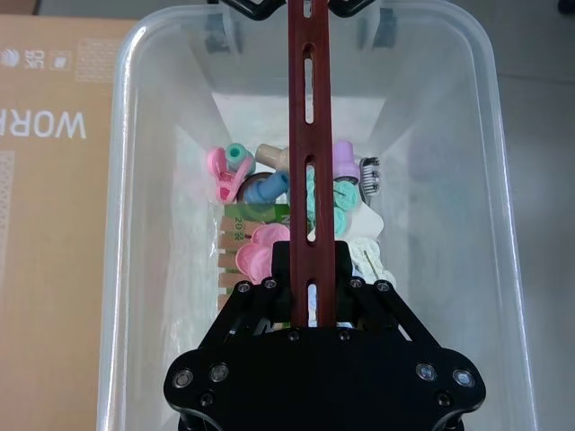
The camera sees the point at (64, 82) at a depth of 49.0 centimetres.
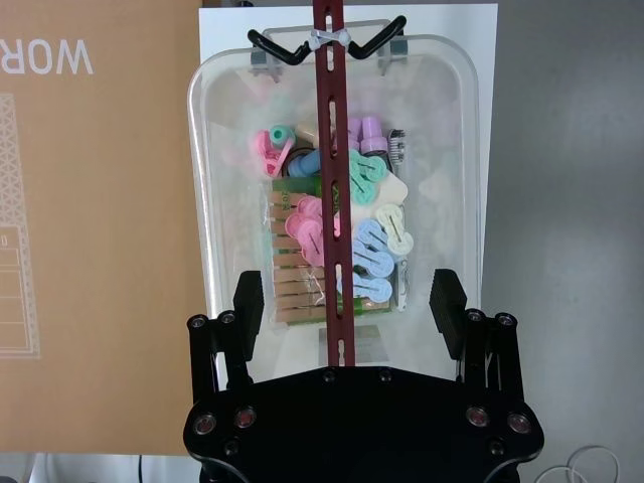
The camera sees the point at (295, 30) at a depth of 28.6 centimetres.
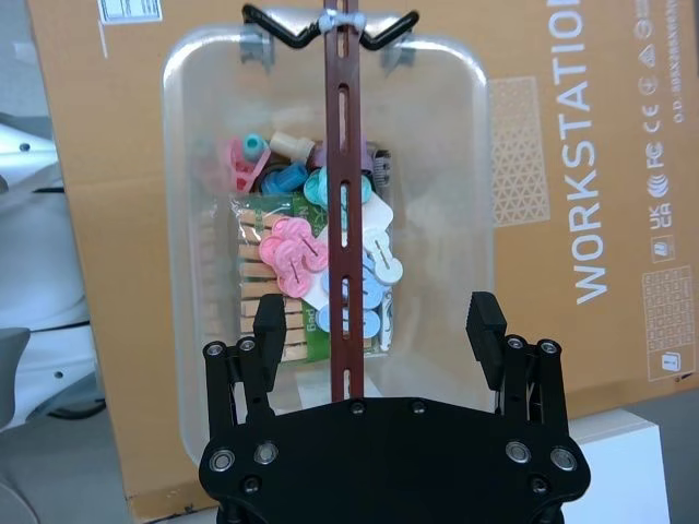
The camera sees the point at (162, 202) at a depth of 38.5 centimetres.
